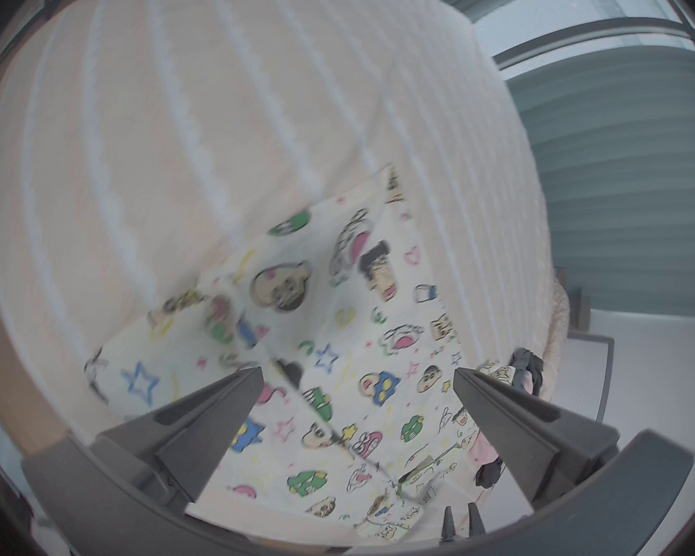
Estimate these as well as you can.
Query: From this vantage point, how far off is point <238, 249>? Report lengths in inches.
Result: Looks like 5.8 in.
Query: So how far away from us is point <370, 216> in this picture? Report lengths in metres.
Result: Depth: 0.193 m.
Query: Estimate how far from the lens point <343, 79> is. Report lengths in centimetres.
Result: Maybe 18.4 cm.
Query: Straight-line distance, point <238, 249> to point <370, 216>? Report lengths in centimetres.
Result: The distance is about 12.0 cm.
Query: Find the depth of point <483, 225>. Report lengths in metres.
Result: Roughly 0.352 m.
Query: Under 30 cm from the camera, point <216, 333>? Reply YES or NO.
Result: YES
